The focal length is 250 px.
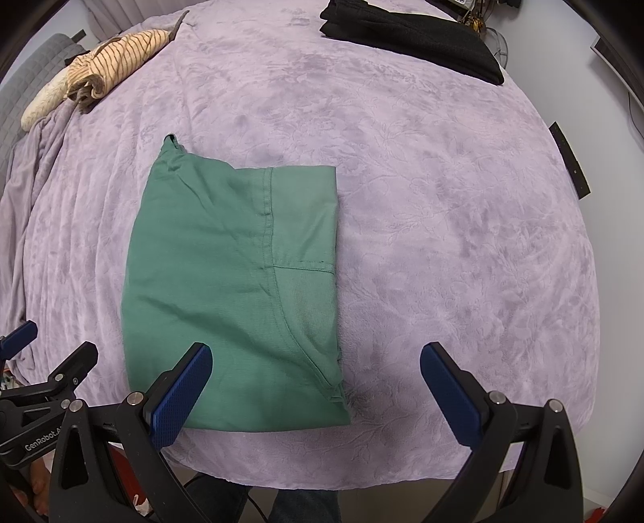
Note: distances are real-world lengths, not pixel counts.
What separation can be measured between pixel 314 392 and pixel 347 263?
0.138m

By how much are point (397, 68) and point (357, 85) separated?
0.380ft

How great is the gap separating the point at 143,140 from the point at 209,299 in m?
0.363

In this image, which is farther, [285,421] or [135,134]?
[135,134]

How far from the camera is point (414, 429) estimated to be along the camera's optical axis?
0.730ft

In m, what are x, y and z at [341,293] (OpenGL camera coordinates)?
(0.028, -0.021, -0.258)

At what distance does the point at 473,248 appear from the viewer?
0.855ft

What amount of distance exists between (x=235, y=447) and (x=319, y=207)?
29.9 cm

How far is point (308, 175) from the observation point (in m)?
0.283

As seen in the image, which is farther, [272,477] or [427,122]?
[427,122]

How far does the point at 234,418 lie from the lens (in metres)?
0.223

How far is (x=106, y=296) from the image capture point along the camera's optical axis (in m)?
0.281

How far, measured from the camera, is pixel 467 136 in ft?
0.959

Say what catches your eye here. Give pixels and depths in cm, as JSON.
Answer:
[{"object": "bedspread", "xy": [442, 225], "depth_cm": 26.9}]

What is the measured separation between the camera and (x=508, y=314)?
236mm

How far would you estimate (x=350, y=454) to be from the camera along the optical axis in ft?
0.721

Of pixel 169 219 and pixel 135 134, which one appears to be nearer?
pixel 169 219

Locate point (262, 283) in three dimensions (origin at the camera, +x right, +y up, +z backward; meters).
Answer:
(-0.054, -0.009, -0.251)
